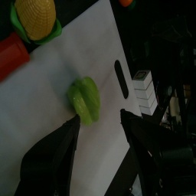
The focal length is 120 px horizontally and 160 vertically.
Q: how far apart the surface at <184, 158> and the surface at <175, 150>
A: About 0.6 centimeters
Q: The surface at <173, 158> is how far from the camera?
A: About 7.2 centimeters
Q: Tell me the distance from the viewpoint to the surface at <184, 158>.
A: About 7.2 centimeters
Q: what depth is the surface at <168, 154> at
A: About 7.2 centimeters
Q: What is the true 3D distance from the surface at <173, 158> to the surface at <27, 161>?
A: About 8.7 centimeters
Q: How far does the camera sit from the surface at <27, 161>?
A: About 7.0 centimeters
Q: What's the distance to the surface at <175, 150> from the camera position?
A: About 7.2 centimeters
